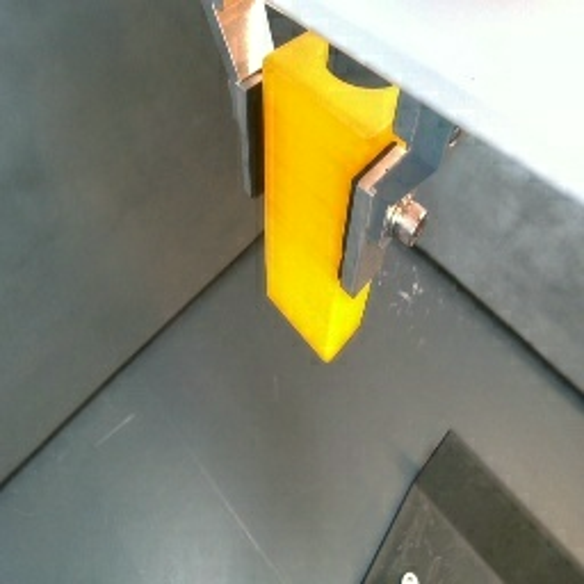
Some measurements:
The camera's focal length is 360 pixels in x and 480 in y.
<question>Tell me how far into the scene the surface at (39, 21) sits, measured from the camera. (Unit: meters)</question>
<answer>Estimated at 0.233 m.</answer>
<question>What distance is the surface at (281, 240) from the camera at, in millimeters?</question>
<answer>The surface at (281, 240) sits about 168 mm away.</answer>
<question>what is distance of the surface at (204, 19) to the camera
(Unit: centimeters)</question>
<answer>Approximately 29.7 cm.</answer>
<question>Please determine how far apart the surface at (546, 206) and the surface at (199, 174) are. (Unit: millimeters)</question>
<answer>roughly 301 mm</answer>
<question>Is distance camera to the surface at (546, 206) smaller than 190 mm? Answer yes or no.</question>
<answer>No</answer>
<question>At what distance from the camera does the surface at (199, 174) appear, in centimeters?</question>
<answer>Its depth is about 30.6 cm.</answer>
